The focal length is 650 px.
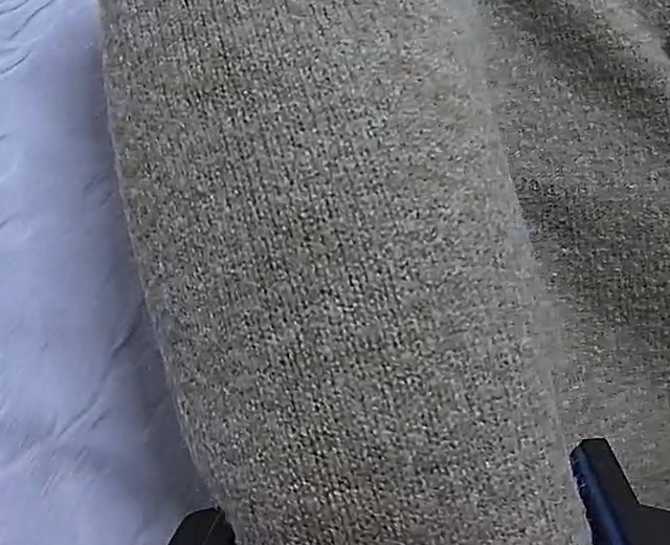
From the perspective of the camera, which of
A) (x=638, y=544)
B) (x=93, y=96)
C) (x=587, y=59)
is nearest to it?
(x=638, y=544)

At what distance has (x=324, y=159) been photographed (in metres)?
0.10

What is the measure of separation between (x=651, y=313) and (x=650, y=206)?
0.084 ft

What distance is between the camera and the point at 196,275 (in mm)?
100

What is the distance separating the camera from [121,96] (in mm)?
114

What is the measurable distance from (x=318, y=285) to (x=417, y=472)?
3.0cm

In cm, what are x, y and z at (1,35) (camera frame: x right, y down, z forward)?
(-11.3, -7.7, 18.3)

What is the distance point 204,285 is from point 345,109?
0.117 ft

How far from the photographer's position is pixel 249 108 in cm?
10.1

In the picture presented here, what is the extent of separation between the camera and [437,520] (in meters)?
0.08

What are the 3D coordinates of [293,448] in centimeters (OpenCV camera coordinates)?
(-0.6, 2.4, 8.8)

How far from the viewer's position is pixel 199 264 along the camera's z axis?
3.92 inches

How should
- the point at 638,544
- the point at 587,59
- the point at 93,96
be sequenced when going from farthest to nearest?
the point at 93,96, the point at 587,59, the point at 638,544

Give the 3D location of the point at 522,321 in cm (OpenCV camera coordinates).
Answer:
(3.1, 0.8, 10.4)

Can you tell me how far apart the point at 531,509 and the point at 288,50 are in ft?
0.27

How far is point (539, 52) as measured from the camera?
150 millimetres

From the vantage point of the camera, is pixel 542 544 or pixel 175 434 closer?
pixel 542 544

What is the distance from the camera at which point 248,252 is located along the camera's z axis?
0.317 ft

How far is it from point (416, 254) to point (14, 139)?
0.14 metres

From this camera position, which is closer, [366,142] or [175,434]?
[366,142]

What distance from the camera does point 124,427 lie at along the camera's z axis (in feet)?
0.58

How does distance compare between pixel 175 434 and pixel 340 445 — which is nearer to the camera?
pixel 340 445

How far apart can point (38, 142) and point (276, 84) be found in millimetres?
117
